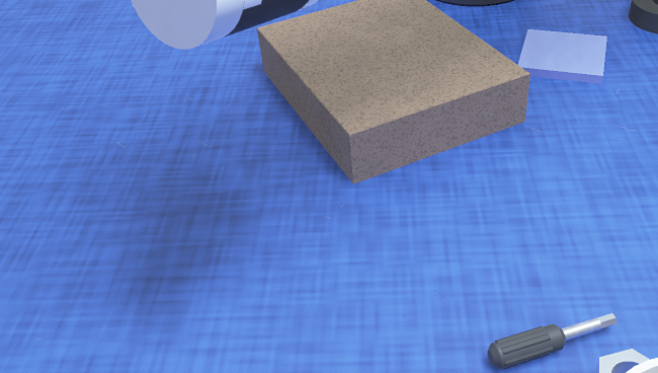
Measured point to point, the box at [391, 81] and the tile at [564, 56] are 182 millimetres apart.
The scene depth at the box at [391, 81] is 513 millimetres.
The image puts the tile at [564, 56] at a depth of 591 millimetres.
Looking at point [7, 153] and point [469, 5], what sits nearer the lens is point [7, 153].
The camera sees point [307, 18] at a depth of 606 millimetres.
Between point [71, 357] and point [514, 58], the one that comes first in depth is point [71, 357].
